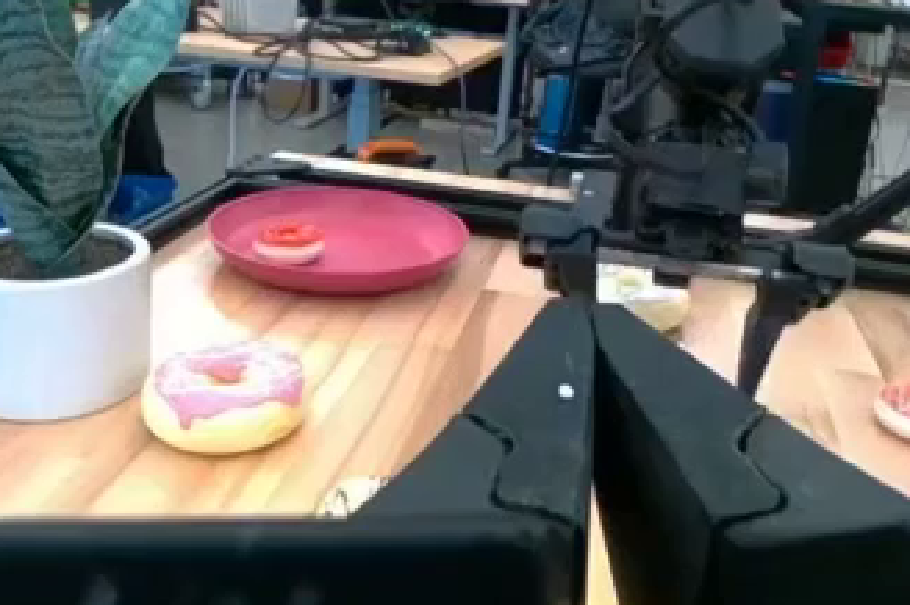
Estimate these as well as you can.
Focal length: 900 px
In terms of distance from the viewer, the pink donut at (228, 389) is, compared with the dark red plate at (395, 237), closer.
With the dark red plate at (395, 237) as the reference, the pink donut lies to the left in the picture.
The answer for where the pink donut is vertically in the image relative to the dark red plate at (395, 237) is down.
